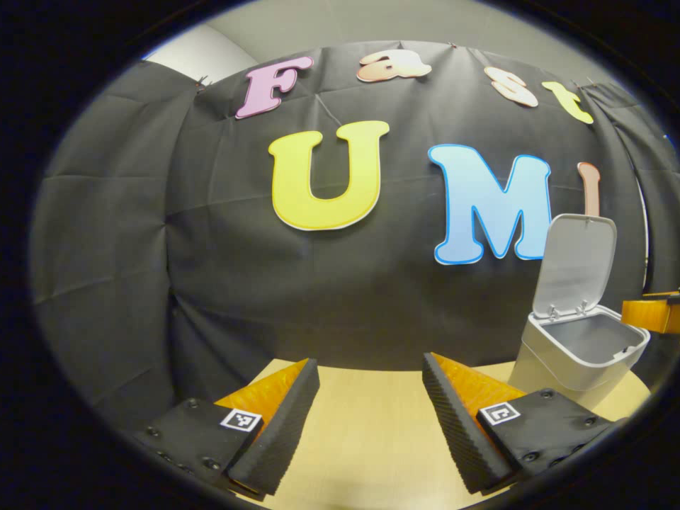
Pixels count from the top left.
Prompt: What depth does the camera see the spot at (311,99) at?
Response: Approx. 586 mm.

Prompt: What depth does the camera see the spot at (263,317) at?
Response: Approx. 638 mm.

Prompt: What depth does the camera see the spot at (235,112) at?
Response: Approx. 654 mm.

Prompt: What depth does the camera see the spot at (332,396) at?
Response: Approx. 491 mm.

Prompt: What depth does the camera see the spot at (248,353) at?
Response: Approx. 673 mm.

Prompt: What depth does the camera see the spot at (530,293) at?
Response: Approx. 457 mm.

